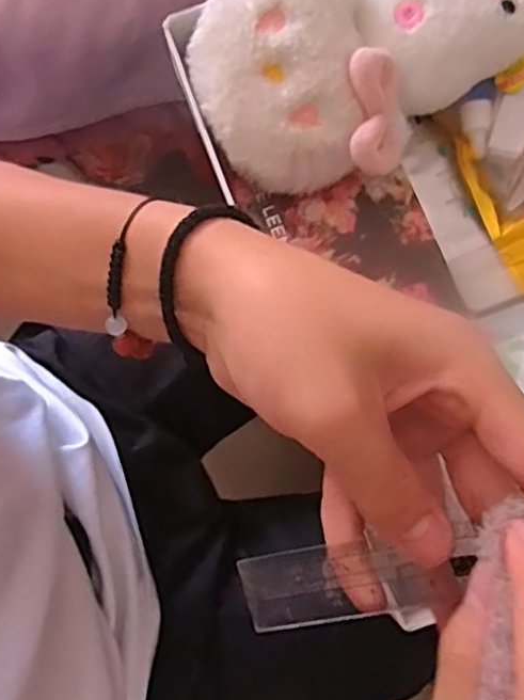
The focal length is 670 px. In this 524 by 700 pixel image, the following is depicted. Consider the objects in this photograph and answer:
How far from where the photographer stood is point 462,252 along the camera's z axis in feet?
1.15

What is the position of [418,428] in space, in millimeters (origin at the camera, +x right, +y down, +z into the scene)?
(53, 26, 225)

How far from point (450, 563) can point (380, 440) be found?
5.0cm

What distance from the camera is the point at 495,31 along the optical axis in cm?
31.4

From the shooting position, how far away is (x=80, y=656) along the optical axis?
1.152 feet

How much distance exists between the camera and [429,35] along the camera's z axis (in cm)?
31.3

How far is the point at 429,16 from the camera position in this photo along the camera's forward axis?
0.31 m

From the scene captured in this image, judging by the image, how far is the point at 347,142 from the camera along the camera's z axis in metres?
0.31

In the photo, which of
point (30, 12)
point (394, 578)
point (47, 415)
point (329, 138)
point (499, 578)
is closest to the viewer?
point (499, 578)

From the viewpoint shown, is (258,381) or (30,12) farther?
(30,12)

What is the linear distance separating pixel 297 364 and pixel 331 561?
7.5 centimetres

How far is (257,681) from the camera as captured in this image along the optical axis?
49.5cm

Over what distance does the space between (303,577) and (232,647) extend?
0.30 metres

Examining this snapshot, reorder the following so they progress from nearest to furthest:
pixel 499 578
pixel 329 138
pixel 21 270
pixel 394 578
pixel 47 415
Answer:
1. pixel 499 578
2. pixel 394 578
3. pixel 21 270
4. pixel 329 138
5. pixel 47 415

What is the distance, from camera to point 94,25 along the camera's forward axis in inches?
24.44

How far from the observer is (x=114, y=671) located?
0.38 metres

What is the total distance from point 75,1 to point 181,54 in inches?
14.21

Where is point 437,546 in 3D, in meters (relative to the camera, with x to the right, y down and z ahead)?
(0.054, 0.061, 0.210)

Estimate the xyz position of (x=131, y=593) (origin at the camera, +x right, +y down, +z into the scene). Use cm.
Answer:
(-8.6, 16.1, 45.6)

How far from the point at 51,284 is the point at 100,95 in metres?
0.51

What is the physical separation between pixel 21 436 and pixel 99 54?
41.6 cm

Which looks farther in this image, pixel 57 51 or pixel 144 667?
pixel 57 51
